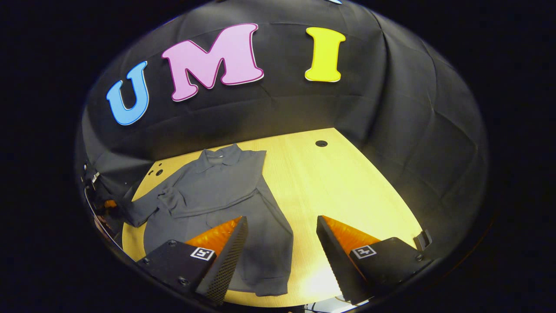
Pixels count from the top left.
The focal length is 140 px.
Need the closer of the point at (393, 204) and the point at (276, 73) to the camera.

the point at (393, 204)

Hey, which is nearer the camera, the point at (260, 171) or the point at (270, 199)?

the point at (270, 199)

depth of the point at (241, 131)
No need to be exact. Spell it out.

sixty-one centimetres

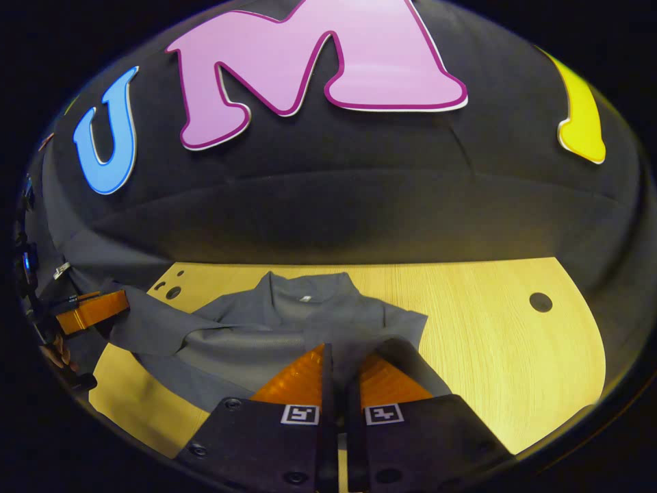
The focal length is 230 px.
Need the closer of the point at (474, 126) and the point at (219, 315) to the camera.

the point at (474, 126)

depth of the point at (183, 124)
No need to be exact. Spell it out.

twenty-one centimetres

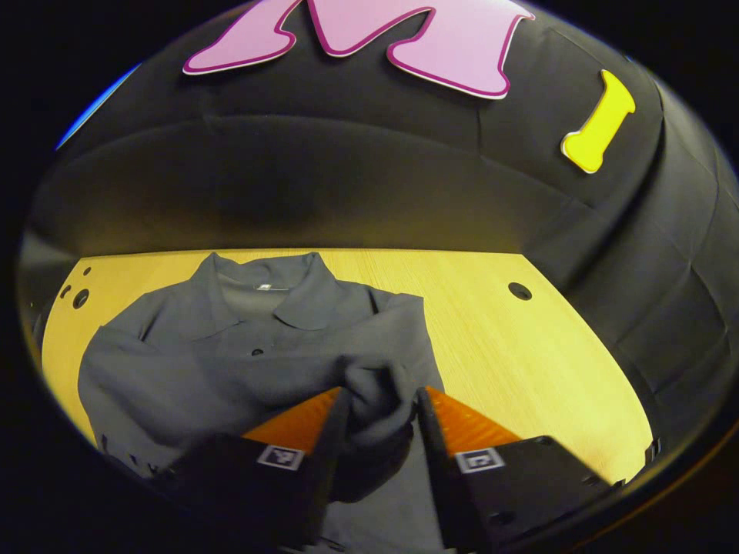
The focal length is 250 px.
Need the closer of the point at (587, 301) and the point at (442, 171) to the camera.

the point at (442, 171)

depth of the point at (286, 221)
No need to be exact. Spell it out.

thirty-three centimetres

